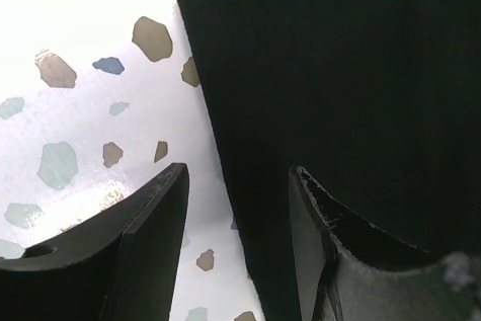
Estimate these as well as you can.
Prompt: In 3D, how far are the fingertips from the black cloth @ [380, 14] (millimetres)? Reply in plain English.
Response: 93 mm.

